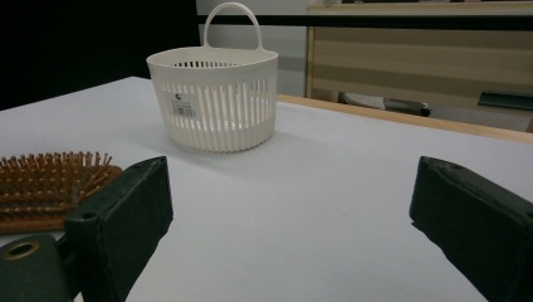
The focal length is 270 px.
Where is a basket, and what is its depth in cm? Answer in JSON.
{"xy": [215, 83], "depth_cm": 27.4}
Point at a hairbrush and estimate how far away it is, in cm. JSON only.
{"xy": [49, 180], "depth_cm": 23.2}
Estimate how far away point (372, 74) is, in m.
1.340
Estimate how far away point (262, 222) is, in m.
0.222
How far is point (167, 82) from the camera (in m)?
0.291
